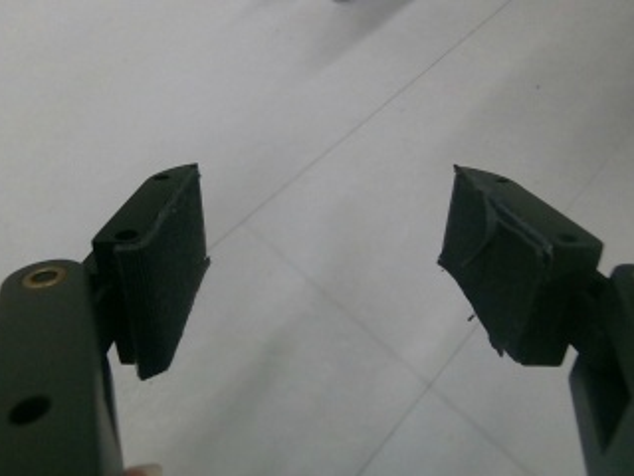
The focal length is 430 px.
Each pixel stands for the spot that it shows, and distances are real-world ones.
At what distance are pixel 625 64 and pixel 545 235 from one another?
0.670ft

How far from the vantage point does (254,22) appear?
9.39 inches

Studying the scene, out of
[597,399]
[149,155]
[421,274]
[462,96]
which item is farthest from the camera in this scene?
[462,96]

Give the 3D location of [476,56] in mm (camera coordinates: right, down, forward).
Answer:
(82, -94, 225)

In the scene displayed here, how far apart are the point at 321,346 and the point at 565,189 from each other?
0.400 feet

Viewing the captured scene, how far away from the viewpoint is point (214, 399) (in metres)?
0.138

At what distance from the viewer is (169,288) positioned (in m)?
0.087

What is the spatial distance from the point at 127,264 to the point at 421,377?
0.104m

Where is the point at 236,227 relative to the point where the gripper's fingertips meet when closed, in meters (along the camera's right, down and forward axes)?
(-0.032, 0.000, 0.063)

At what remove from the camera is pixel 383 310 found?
15.4 centimetres

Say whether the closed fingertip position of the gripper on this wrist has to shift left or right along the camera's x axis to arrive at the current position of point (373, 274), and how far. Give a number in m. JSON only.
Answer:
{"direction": "right", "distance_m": 0.021}

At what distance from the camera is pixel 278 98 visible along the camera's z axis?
209 mm

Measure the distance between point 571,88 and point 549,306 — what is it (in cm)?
17.8

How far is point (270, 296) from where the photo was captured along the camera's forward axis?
15.6 centimetres

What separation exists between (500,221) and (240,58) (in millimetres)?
179

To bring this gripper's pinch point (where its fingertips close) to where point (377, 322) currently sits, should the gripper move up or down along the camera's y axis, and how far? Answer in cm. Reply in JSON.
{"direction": "down", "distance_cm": 3.4}

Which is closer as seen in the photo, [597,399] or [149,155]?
[597,399]

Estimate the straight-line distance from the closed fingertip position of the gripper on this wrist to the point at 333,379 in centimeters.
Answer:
6.2

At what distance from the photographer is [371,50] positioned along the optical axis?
0.226m

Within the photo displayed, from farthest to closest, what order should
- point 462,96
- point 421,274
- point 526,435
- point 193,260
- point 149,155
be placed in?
point 462,96, point 149,155, point 421,274, point 526,435, point 193,260

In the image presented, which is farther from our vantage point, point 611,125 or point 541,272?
point 611,125

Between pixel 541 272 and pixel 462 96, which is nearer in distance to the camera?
pixel 541 272

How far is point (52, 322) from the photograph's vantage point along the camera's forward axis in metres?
0.063

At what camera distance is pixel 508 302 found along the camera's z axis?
0.290 ft

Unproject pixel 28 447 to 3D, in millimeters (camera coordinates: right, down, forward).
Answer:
(-32, 23, 46)

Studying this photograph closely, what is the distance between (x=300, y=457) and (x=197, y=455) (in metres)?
0.031

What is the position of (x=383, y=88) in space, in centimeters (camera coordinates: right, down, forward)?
(3.2, -7.3, 21.2)
